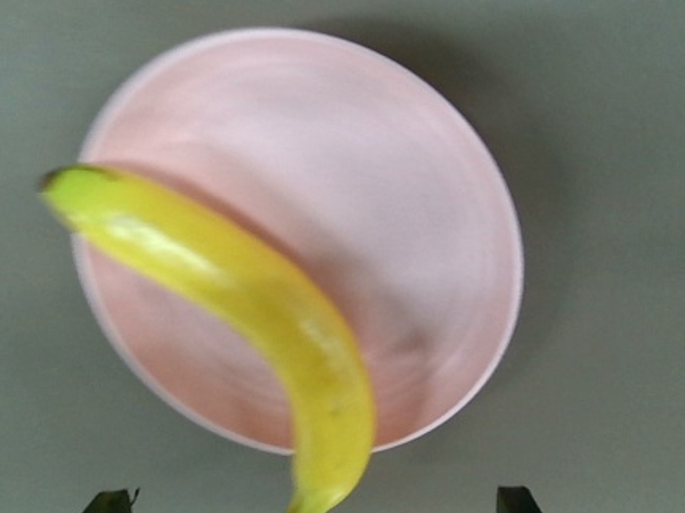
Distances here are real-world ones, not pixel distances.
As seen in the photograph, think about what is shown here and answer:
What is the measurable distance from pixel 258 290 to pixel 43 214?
13.4 centimetres

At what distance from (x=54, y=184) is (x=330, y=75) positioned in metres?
0.118

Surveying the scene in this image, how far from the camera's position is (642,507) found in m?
0.306

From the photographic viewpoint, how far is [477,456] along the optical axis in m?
0.315

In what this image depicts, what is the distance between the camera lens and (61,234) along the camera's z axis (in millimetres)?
314

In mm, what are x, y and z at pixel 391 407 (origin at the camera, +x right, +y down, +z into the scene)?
(23, 73, 295)

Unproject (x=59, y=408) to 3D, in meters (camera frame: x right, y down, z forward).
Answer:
(-0.166, 0.090, 0.361)

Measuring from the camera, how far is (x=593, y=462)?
302 millimetres

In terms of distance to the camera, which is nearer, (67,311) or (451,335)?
(451,335)

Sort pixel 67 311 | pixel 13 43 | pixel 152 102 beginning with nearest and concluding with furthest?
pixel 152 102 < pixel 13 43 < pixel 67 311

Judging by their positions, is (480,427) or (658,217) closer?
(658,217)

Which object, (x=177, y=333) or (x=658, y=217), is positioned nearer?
(x=658, y=217)

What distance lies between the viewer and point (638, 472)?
0.299 metres

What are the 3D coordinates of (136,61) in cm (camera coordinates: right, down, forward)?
(-9.0, -8.5, 27.1)

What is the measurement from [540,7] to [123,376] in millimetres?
276

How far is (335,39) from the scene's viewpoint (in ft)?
0.754

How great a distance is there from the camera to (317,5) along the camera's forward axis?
247 millimetres

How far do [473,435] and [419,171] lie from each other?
142 millimetres

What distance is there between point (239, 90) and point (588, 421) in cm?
22.3

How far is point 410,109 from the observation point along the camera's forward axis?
0.243 metres

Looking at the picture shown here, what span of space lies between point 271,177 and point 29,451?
250mm

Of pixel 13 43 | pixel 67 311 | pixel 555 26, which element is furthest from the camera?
pixel 67 311

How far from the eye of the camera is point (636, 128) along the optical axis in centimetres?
24.0
